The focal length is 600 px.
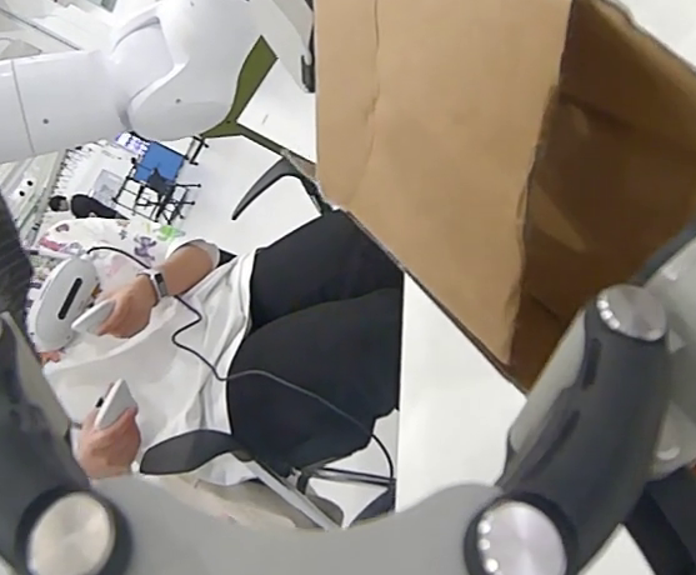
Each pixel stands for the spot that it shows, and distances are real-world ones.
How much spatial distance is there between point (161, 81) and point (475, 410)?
35.7cm

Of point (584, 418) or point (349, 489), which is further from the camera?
point (349, 489)

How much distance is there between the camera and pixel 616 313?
0.262 ft

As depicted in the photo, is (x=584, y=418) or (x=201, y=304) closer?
(x=584, y=418)

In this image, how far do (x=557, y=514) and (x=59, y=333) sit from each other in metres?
1.028

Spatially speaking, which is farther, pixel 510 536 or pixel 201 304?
pixel 201 304

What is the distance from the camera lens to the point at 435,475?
1.418 feet

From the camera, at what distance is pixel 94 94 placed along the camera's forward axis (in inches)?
19.31

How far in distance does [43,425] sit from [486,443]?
34.9cm

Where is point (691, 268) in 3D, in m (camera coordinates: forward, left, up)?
(0.082, -0.046, 0.002)

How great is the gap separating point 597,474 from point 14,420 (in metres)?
0.067

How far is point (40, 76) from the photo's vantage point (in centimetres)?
47.9

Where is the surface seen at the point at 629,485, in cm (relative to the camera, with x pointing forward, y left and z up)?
(7.3, -3.1, -2.2)

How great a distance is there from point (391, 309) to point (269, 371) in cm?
21.7

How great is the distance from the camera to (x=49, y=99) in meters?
0.479

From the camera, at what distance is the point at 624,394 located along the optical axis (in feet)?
0.249

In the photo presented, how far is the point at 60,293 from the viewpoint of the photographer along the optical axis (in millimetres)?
982

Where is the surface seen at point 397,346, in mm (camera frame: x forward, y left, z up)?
(744, -57, -66)

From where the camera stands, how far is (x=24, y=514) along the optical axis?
6.6cm

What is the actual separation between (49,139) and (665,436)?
526mm

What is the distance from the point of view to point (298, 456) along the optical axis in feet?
2.933
